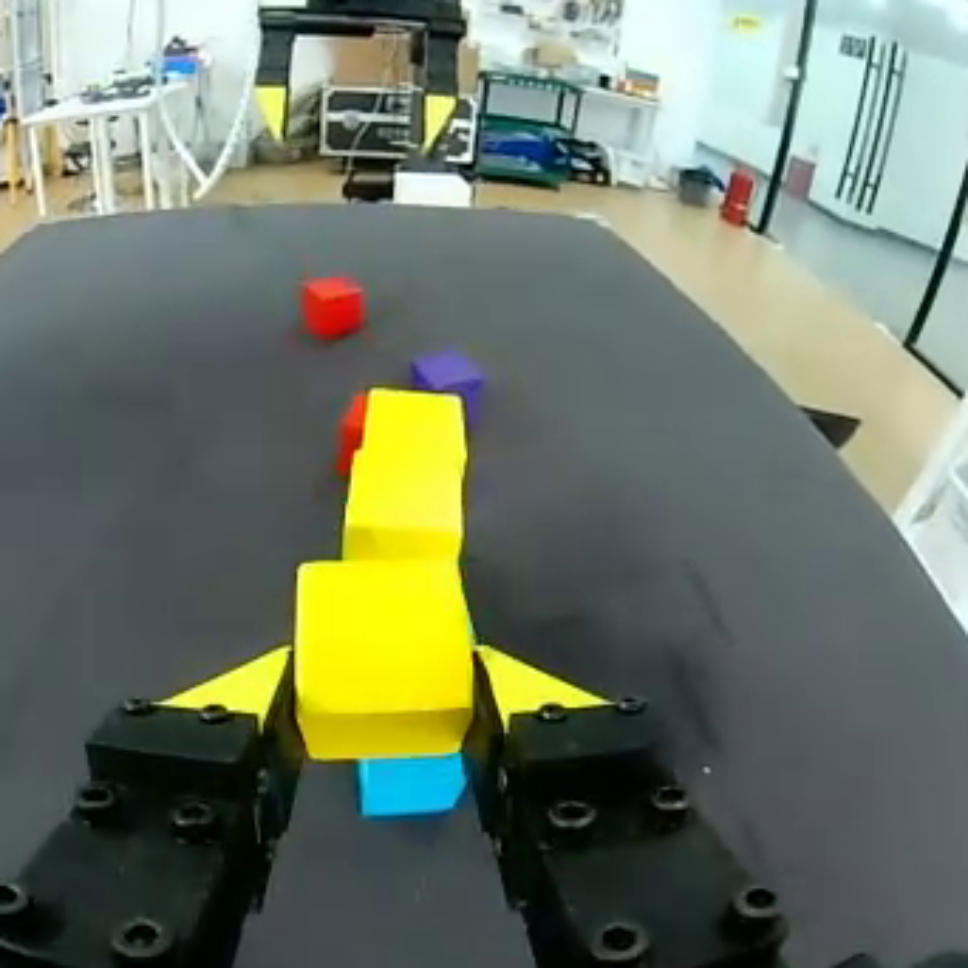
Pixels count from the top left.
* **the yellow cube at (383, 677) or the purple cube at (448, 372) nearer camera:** the yellow cube
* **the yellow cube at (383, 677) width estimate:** 30 millimetres
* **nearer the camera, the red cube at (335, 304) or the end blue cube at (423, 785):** the end blue cube
